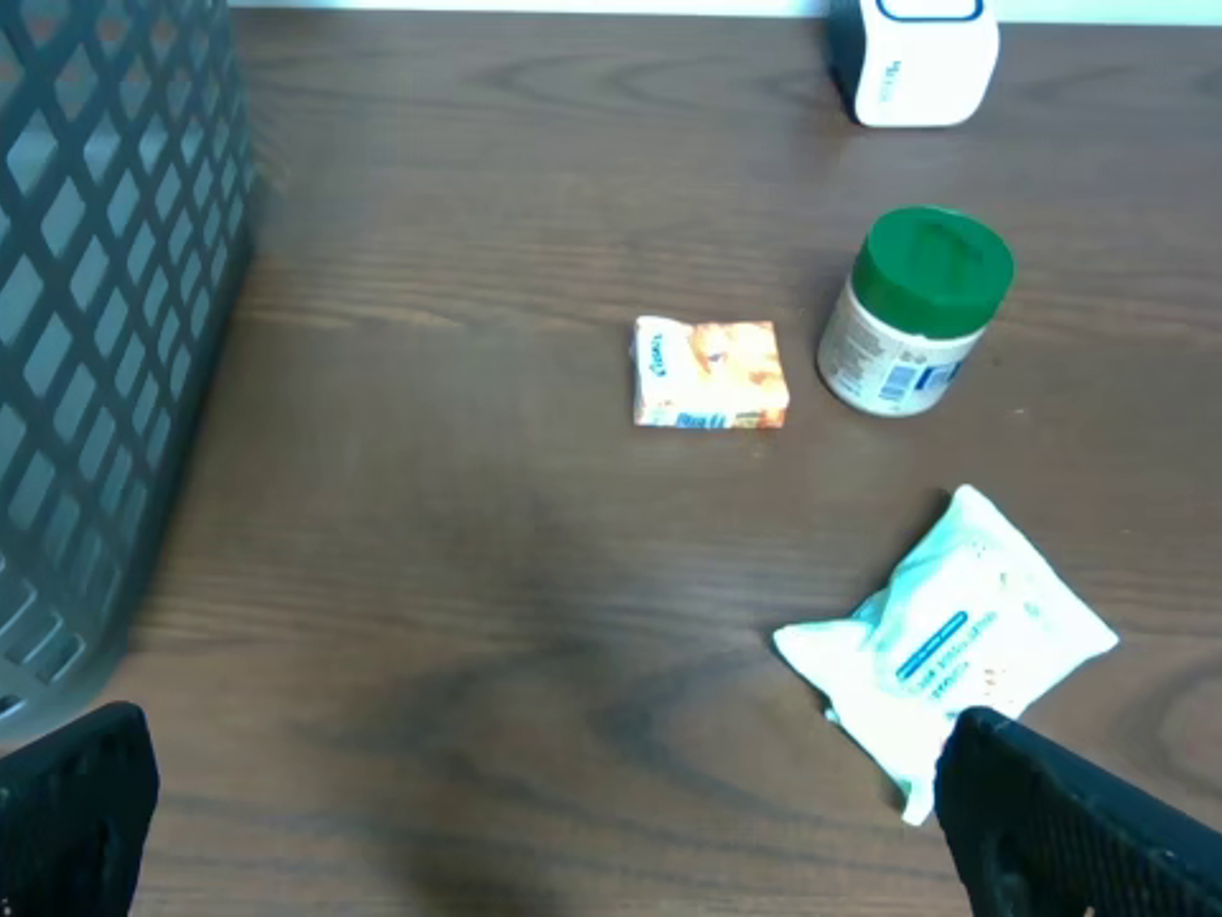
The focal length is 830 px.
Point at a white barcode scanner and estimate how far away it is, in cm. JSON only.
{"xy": [910, 47], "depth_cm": 51.7}
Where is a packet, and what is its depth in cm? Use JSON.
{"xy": [973, 632], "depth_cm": 32.8}
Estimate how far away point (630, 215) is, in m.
0.507
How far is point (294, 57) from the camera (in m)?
0.605
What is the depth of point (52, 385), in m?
0.254
